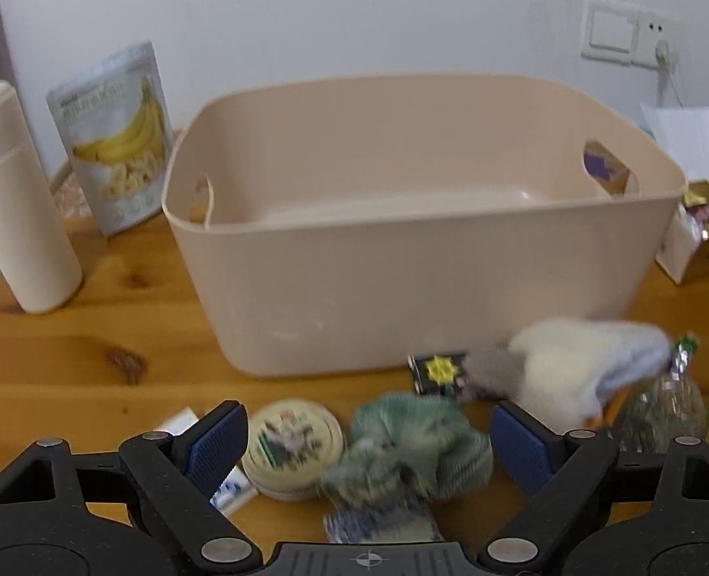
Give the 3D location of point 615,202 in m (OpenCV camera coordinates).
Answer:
(0.125, -0.041, 0.206)

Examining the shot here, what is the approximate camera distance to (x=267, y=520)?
218 mm

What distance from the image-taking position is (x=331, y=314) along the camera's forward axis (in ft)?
0.78

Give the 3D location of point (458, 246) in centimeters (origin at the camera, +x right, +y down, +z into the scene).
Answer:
(4.6, -1.8, 21.0)

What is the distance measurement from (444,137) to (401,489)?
298mm

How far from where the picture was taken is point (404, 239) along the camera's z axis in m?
0.20

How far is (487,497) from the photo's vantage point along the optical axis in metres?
0.22

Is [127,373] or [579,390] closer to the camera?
[579,390]

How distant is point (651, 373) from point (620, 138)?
0.567 feet

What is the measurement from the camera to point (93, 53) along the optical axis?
51.1 centimetres

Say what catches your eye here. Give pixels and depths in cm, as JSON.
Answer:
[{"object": "round wooden table", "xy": [112, 335], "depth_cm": 31.8}, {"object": "round tin", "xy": [292, 456], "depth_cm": 22.4}, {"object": "banana snack pouch", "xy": [115, 137], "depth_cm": 38.1}, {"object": "white sock", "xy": [574, 375], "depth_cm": 19.6}, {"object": "small black box", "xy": [440, 373], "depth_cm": 25.7}, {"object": "beige plastic bin", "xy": [424, 231], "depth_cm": 20.2}]

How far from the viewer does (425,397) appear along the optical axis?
249 millimetres

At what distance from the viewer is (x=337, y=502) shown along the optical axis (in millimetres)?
193

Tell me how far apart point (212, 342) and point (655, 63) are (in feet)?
2.27

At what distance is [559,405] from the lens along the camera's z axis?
7.73 inches

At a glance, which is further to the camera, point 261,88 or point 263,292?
point 261,88

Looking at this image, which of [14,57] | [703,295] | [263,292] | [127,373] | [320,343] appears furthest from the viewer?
[14,57]

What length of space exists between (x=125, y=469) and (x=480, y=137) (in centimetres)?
37.7
